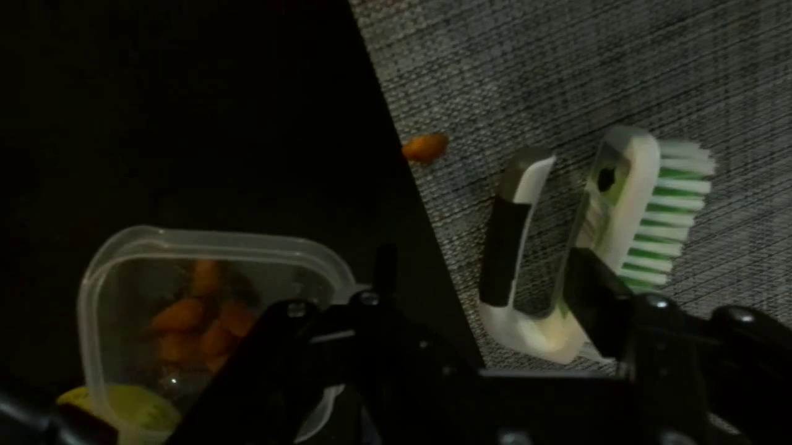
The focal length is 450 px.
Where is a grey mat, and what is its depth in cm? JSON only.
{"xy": [700, 68], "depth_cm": 18.1}
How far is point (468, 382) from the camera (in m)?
0.084
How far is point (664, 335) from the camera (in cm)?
10.0
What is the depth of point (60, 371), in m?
0.191
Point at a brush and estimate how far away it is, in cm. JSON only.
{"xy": [633, 203], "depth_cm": 15.9}
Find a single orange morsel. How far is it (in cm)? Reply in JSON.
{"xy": [426, 148], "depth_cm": 17.4}
